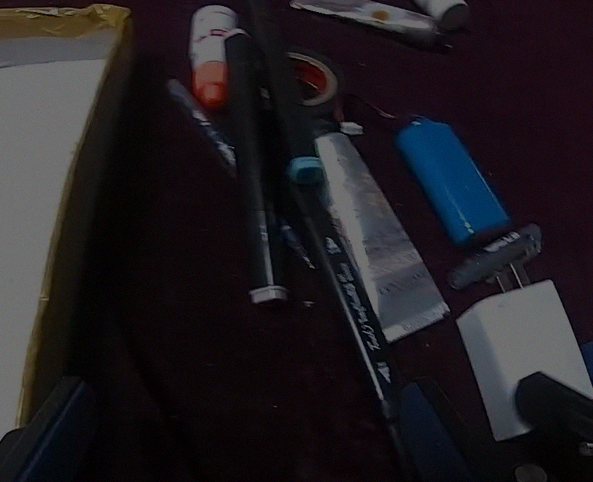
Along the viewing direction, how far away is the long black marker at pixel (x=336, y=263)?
That's 17.9 cm.

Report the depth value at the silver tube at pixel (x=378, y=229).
Looks like 19.0 cm.

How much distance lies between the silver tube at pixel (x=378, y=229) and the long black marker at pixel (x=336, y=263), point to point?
Around 2.6 cm.

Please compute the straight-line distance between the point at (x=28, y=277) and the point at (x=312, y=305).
It's about 11.6 cm.

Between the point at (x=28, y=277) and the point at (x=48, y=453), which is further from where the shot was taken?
That would be the point at (x=28, y=277).

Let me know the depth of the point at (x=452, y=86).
It's about 27.6 cm away.

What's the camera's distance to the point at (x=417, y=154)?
Close to 21.7 cm.

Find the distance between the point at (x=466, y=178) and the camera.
Roughly 20.9 cm from the viewpoint.

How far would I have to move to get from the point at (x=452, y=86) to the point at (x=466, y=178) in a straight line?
It comes to 10.0 cm.

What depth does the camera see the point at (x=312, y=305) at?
Roughly 18.3 cm from the viewpoint.

